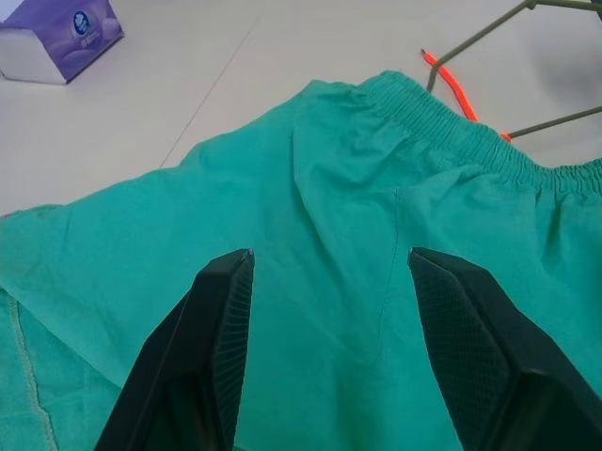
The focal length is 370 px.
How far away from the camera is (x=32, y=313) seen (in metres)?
0.197

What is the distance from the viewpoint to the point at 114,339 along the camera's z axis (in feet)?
0.636

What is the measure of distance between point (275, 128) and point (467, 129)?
139 mm

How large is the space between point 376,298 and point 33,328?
0.623ft

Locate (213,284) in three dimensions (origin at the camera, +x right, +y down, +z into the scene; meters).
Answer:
(-0.018, 0.011, 0.076)

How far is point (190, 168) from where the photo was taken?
27.1cm

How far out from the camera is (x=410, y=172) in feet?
0.834

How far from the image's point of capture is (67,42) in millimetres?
391

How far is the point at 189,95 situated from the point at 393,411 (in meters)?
0.339

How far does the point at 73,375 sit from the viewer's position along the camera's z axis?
188 mm

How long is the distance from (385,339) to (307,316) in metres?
0.042

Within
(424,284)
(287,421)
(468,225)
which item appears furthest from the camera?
(468,225)

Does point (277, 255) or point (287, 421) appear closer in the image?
point (287, 421)

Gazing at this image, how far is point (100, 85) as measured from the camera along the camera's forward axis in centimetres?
39.7

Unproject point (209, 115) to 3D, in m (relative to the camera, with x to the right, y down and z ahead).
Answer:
(-0.087, -0.109, 0.352)

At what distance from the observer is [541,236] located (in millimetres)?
215

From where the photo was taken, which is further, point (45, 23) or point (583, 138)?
point (45, 23)

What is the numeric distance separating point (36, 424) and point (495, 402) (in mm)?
207

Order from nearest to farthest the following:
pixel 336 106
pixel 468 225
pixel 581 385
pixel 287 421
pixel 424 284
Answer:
pixel 581 385 → pixel 424 284 → pixel 287 421 → pixel 468 225 → pixel 336 106

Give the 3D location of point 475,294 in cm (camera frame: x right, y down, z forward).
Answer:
(3.4, 1.3, 7.1)

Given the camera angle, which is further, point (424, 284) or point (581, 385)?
point (424, 284)

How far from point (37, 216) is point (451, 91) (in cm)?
35.1

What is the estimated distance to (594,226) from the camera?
20.9 cm
